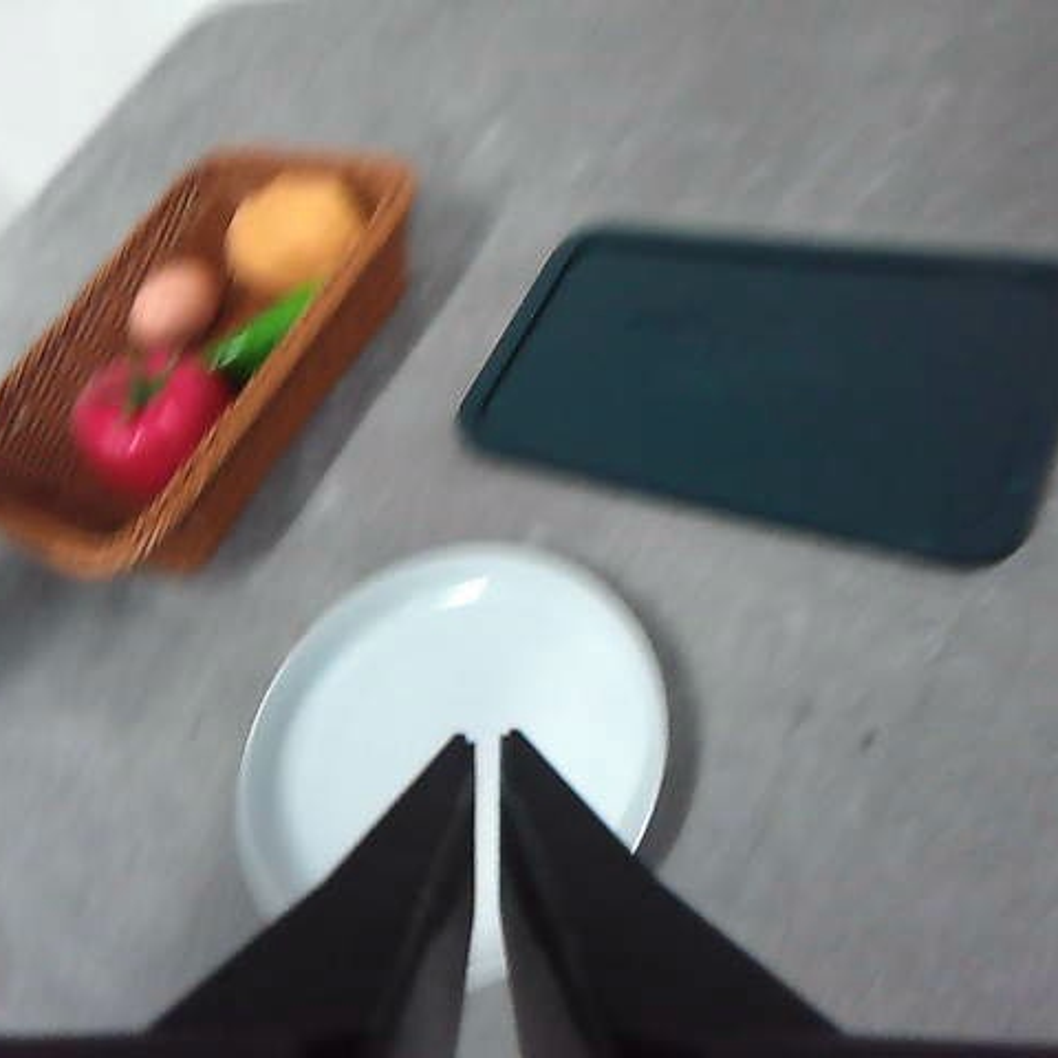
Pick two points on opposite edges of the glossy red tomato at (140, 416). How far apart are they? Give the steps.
True size ≈ 8.0 cm
Opposite edges: (95, 473), (189, 356)
Size in pixels = √((189 - 95)² + (473 - 356)²) = 150 px
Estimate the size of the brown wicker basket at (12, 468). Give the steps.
True size ≈ 28.1 cm
Opposite edges: (39, 555), (335, 155)
Size in pixels = √((335 - 39)² + (555 - 155)²) = 498 px
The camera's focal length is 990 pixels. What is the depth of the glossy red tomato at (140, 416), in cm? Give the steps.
Distance from the camera = focal length · true size / size in pixels = 990 · 8.0 / 150 = 52.8 cm
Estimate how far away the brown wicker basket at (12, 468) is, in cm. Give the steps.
Distance from the camera = focal length · true size / size in pixels = 990 · 28.1 / 498 = 55.9 cm
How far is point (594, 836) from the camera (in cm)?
9.4
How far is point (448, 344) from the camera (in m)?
0.558
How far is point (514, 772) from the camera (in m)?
0.108
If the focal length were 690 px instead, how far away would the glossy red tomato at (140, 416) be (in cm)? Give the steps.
Distance from the camera = focal length · true size / size in pixels = 690 · 8.0 / 150 = 36.8 cm
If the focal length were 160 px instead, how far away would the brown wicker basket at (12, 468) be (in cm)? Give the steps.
Distance from the camera = focal length · true size / size in pixels = 160 · 28.1 / 498 = 9.0 cm
